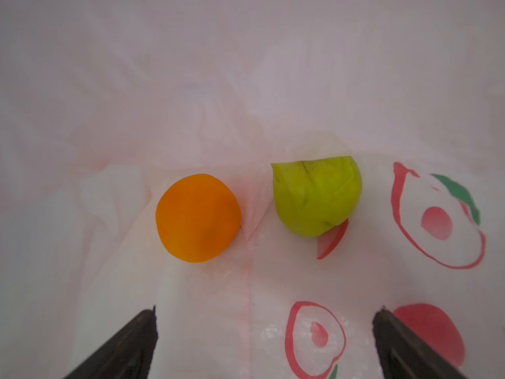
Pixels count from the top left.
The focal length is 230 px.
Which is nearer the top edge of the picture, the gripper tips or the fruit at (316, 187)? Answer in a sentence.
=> The fruit at (316, 187) is closer to the top edge than the gripper tips.
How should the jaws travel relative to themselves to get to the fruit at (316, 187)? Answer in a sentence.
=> My fingers reach the fruit at (316, 187) once I move 37 millimetres right, 20 millimetres up and 87 millimetres forward.
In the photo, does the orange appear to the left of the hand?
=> yes
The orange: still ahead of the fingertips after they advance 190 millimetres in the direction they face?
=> no
